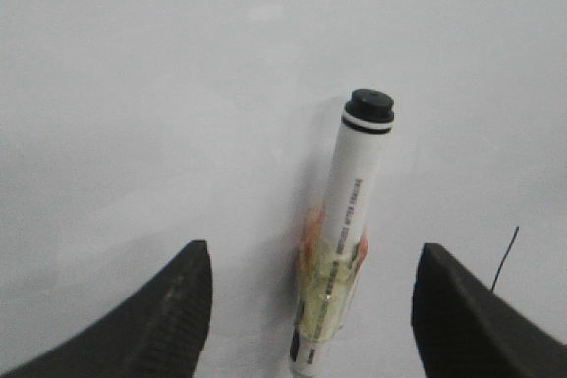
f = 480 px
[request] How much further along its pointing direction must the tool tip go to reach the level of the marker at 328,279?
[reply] I'd say 1.4 in.
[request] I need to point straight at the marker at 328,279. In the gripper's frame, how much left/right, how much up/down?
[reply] Move the gripper 0.2 in right and 1.1 in down.
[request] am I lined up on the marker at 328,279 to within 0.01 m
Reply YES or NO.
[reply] NO
